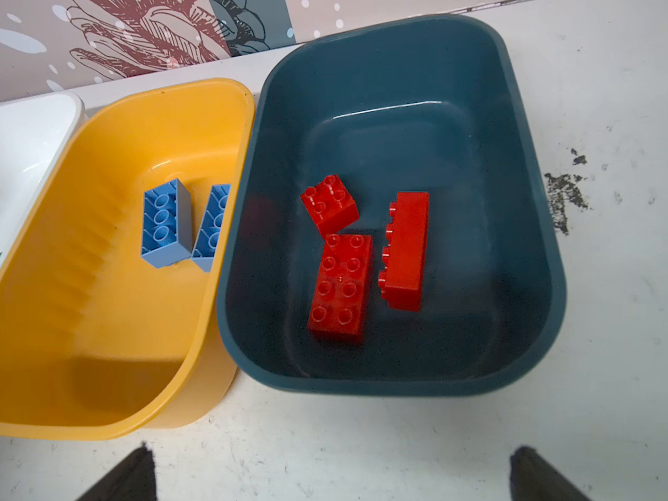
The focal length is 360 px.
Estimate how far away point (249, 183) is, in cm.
22.0
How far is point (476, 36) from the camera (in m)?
0.239
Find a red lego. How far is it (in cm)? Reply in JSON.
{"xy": [403, 256], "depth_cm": 20.8}
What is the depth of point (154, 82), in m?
0.430
